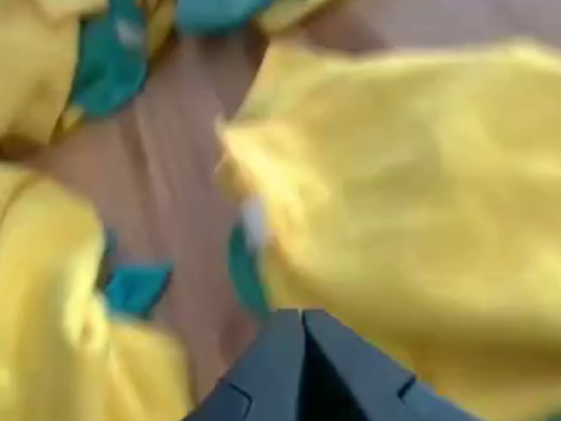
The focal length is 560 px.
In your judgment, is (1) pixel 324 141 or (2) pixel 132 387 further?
(1) pixel 324 141

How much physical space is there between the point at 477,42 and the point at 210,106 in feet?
0.571

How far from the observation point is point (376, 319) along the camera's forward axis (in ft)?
0.735

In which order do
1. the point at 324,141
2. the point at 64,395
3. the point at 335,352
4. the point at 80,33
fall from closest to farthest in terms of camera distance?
the point at 335,352, the point at 64,395, the point at 324,141, the point at 80,33

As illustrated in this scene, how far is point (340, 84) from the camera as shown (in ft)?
0.976

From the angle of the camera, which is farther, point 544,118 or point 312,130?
point 312,130

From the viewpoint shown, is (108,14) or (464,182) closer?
(464,182)

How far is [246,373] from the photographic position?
7.5cm

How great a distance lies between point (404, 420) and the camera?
0.064 m

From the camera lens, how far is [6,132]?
1.304 ft

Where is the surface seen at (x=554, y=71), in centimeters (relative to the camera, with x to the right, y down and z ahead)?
(12.0, -6.0, 25.4)

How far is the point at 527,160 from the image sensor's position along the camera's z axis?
236 mm

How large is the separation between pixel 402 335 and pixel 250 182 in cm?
9.5

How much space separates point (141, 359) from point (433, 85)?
0.612 ft

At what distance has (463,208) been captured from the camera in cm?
22.8

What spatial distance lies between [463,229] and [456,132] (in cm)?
4.7

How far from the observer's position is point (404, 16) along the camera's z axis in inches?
14.96

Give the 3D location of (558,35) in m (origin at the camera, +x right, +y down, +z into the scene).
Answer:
(0.157, -0.099, 0.329)

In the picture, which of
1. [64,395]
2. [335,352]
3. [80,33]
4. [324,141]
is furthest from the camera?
[80,33]

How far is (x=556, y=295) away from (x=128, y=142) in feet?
0.956

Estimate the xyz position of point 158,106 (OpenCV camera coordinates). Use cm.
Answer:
(-8.9, -7.5, 40.9)

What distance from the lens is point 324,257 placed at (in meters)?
0.238

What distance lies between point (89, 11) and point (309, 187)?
0.256 m
